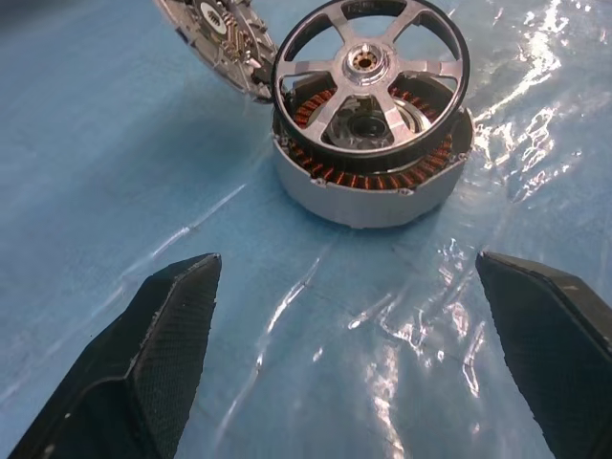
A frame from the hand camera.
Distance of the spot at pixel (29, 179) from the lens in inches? 8.2 inches
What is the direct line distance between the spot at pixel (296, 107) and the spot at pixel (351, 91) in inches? 1.2 inches
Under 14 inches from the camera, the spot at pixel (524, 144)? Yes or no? Yes
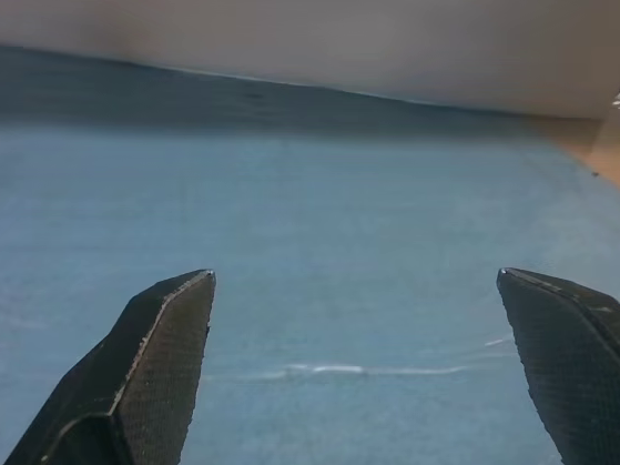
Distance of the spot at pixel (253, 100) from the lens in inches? 19.9 inches
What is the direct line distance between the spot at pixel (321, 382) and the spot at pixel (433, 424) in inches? 2.2 inches
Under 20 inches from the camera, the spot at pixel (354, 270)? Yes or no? Yes
